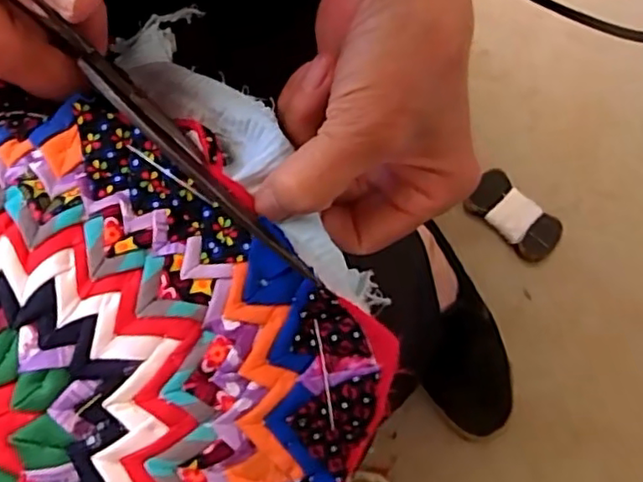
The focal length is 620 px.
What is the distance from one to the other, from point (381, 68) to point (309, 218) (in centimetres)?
6.9

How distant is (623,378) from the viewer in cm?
64.9

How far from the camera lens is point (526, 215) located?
67.7cm

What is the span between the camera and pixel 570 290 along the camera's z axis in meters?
0.666

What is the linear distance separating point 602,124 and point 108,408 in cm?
64.6

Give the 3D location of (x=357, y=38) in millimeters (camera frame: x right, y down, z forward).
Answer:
(13, -75, 220)

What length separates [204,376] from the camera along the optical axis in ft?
0.760

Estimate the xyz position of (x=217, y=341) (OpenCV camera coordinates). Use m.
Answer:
(-0.039, 0.035, 0.234)

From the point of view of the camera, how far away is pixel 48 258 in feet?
0.746

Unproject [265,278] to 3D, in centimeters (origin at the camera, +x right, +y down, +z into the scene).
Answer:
(-2.2, 1.2, 24.0)

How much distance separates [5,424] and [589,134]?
0.655m

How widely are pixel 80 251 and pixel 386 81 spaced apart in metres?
0.128

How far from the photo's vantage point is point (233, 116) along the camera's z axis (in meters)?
0.248

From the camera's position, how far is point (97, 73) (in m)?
0.232

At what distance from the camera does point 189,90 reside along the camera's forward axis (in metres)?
0.258

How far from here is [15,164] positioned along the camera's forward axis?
24.2 cm

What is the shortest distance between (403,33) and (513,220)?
1.632ft
